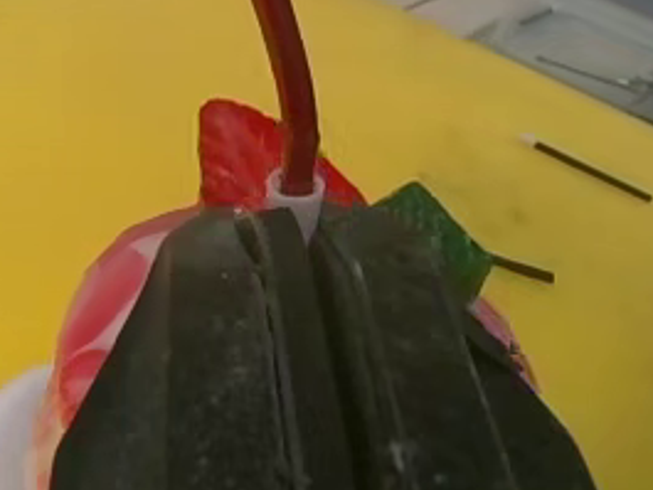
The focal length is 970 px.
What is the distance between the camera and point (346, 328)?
0.070 metres

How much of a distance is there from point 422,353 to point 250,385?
12mm

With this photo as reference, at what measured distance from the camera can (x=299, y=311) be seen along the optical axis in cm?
7.2

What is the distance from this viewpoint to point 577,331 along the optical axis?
12.12 inches

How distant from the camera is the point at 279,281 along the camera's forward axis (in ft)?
0.245

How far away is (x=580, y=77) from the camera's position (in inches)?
19.28

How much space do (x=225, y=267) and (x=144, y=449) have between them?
0.062ft

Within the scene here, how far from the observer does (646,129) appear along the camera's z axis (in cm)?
46.1

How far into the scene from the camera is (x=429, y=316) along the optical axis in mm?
72

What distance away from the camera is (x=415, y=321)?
7.1 cm

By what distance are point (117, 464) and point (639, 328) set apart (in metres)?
0.282

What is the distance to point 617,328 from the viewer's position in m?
0.316

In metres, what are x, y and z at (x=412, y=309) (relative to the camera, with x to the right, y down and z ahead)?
(0.006, 0.004, 0.072)

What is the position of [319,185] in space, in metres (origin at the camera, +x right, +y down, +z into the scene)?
(-0.001, -0.006, 0.096)

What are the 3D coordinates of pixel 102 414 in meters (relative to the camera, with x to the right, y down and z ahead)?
(-0.015, 0.011, 0.064)
